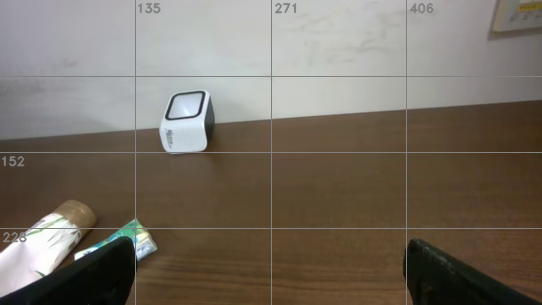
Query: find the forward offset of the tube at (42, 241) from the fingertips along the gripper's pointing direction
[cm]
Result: ~16.3 cm.
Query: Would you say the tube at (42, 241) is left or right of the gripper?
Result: Left.
